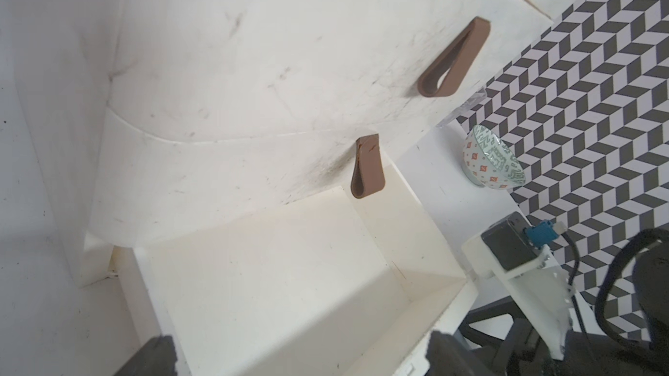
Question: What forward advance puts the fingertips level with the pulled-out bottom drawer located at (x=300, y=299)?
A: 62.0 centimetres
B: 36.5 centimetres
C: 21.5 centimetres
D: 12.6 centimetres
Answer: D: 12.6 centimetres

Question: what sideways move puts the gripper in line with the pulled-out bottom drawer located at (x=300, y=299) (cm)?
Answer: Right by 1.0 centimetres.

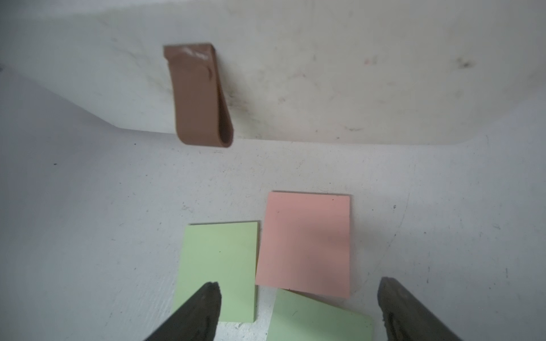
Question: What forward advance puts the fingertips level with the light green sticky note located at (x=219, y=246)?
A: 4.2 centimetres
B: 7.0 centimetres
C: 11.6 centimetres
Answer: B: 7.0 centimetres

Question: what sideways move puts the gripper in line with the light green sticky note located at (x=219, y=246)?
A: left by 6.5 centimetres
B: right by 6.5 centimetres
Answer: A: left by 6.5 centimetres

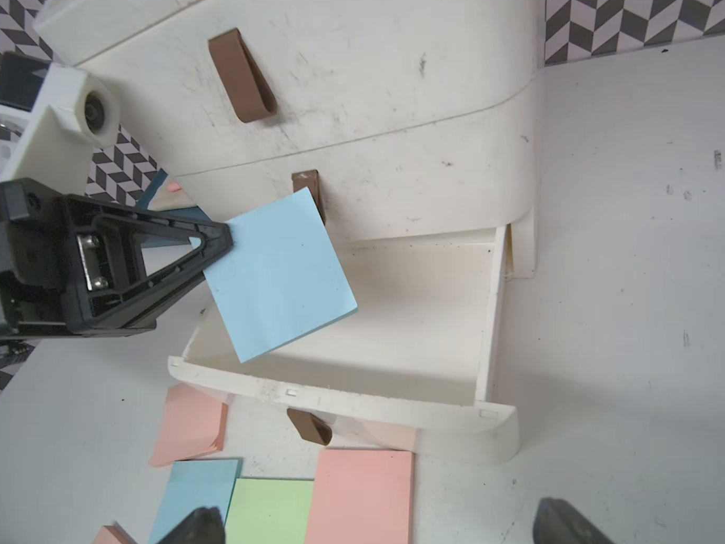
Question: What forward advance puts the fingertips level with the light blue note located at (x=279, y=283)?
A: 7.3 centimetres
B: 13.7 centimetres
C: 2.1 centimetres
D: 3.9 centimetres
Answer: B: 13.7 centimetres

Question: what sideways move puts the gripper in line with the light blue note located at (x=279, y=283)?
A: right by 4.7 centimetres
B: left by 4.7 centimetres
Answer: B: left by 4.7 centimetres

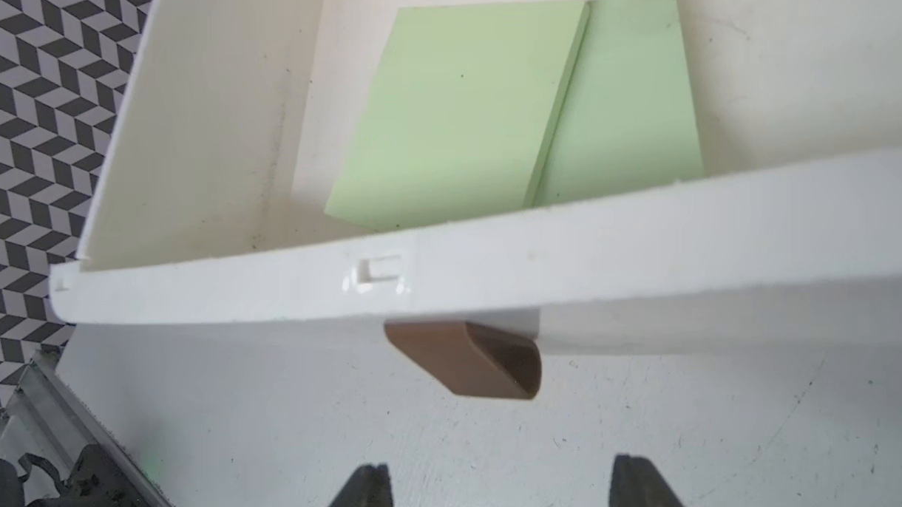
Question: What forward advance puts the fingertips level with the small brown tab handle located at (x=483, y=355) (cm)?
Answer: 1.3 centimetres.

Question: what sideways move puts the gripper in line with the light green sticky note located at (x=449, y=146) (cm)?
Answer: Left by 0.7 centimetres.

